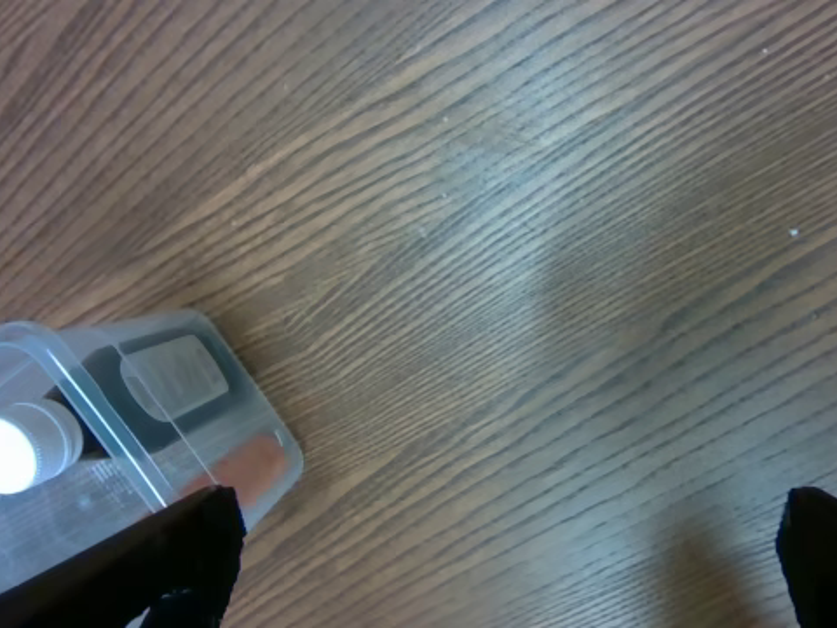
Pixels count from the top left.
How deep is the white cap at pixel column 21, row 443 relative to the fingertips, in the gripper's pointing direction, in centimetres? 8.8cm
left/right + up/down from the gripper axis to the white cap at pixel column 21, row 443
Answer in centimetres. 17.1cm left, 5.4cm down
